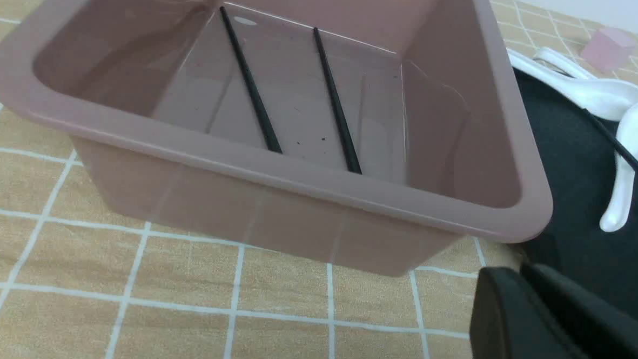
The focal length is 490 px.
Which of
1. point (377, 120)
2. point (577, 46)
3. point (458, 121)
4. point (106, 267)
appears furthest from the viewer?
point (577, 46)

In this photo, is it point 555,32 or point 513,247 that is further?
point 555,32

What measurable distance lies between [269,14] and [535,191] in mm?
292

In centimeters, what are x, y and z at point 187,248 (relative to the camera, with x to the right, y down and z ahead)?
(-6.6, 3.5, 24.6)

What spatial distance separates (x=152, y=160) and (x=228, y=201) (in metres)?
0.038

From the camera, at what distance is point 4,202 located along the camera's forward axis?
23.7 centimetres

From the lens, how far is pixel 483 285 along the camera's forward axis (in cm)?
11.1

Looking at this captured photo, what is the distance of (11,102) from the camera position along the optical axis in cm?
16.3

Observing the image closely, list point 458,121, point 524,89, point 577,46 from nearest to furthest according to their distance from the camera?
point 458,121, point 524,89, point 577,46

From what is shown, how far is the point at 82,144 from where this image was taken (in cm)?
18.9

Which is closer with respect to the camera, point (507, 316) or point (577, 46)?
point (507, 316)

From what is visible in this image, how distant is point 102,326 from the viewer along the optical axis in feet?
0.687

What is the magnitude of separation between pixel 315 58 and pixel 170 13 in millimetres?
123

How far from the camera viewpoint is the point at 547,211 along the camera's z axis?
0.664ft

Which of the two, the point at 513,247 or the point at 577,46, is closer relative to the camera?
the point at 513,247

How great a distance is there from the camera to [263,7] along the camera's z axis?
0.419 meters

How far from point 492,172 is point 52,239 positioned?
0.694 ft

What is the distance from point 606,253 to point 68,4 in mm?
342

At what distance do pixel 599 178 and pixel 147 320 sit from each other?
1.134 ft

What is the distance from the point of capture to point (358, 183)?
17.9 cm

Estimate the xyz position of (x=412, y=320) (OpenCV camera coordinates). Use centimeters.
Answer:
(4.9, 7.4, 25.4)

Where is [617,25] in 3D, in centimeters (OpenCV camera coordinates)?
(39.7, -20.5, 64.6)

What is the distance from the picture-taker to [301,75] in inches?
14.90
